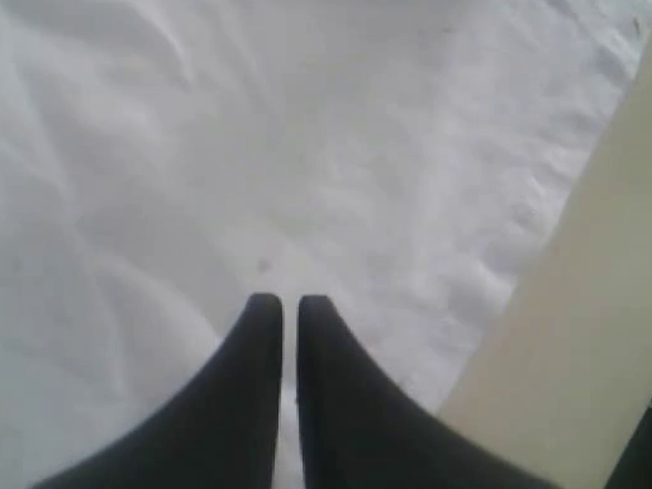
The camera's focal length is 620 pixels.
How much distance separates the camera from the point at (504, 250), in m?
0.273 meters

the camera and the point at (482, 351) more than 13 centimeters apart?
Yes

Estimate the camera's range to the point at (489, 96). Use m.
0.269 meters

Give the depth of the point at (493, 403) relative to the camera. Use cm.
27.0 centimeters

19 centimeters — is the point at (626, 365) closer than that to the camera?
No

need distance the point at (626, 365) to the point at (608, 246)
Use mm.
56 millimeters

